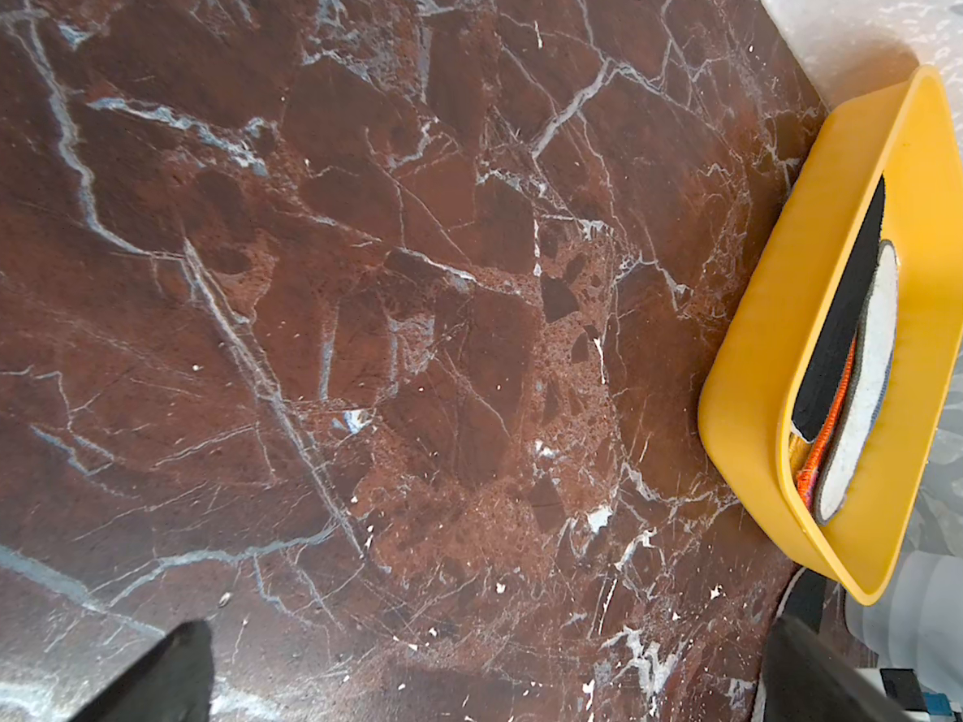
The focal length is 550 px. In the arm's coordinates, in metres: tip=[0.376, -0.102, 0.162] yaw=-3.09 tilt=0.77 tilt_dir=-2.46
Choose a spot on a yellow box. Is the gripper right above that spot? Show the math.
Yellow box: pixel (887, 133)
Where the gripper would land: (257, 465)
Error right in the picture ≈ 0.399 m
Error up in the picture ≈ 0.172 m
Picture right, in the arm's axes = (cos(yaw), sin(yaw)) = (cos(-3.09), sin(-3.09)) = (-0.999, -0.052)
Picture up, in the arm's axes = (-sin(yaw), cos(yaw)) = (0.052, -0.999)
Move = error right × picture right + error up × picture up = 0.399 × (-0.999, -0.052) + 0.172 × (0.052, -0.999) = (-0.390, -0.193) m
Goal = tip + move = (0.376, -0.102) + (-0.390, -0.193) = (-0.014, -0.295) m
Length of the move = √((-0.390)² + (-0.193)²) = 0.435 m
Lined up (within 0.02 m)? 0.435 ≥ 0.02, so no
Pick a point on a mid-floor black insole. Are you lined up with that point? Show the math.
Mid-floor black insole: pixel (827, 364)
Where the gripper would land: (257, 465)
Error right in the picture ≈ 0.398 m
Error up in the picture ≈ 0.017 m
Picture right, in the arm's axes = (cos(yaw), sin(yaw)) = (cos(-3.09), sin(-3.09)) = (-0.999, -0.052)
Picture up, in the arm's axes = (-sin(yaw), cos(yaw)) = (0.052, -0.999)
Move = error right × picture right + error up × picture up = 0.398 × (-0.999, -0.052) + 0.017 × (0.052, -0.999) = (-0.397, -0.038) m
Goal = tip + move = (0.376, -0.102) + (-0.397, -0.038) = (-0.021, -0.140) m
Length of the move = √((-0.397)² + (-0.038)²) = 0.399 m
Lined up (within 0.02 m)? 0.399 ≥ 0.02, so no
